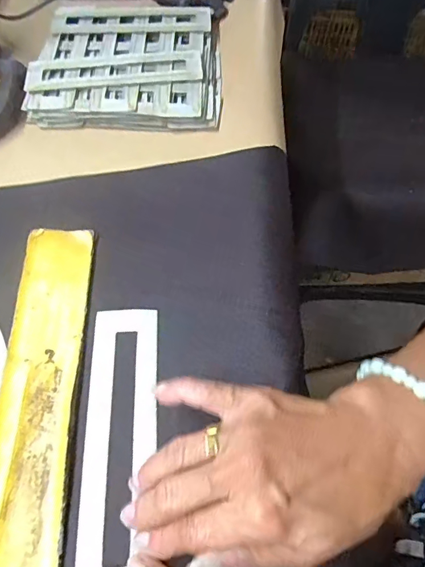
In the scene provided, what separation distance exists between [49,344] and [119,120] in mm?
205

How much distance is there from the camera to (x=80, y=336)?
0.288m

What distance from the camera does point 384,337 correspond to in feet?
3.777

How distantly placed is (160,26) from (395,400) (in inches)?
15.50

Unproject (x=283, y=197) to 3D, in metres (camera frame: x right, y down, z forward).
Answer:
(0.057, -0.070, 0.365)

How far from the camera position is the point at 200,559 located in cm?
21.2

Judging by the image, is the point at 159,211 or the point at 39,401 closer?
the point at 39,401

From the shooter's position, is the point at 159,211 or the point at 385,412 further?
the point at 159,211

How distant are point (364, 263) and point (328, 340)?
20.18 inches

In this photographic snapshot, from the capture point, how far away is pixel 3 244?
1.063ft

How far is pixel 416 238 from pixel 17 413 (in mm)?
573

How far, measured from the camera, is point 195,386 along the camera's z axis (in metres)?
0.241

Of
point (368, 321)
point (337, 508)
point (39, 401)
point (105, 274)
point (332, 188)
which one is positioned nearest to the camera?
point (337, 508)

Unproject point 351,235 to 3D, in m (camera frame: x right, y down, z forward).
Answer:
(0.201, -0.069, 0.656)

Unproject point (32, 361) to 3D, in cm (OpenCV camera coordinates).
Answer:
(-11.3, 4.9, 27.7)

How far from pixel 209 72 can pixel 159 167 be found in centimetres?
11.4

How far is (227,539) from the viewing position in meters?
0.203

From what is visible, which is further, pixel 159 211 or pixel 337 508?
pixel 159 211

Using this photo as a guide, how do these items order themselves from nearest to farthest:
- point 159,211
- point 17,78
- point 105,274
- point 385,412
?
point 385,412
point 105,274
point 159,211
point 17,78

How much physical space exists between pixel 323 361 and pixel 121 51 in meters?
0.945

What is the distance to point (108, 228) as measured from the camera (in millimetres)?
330

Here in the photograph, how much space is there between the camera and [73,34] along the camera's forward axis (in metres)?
0.417

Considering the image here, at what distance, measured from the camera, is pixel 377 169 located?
1.957ft
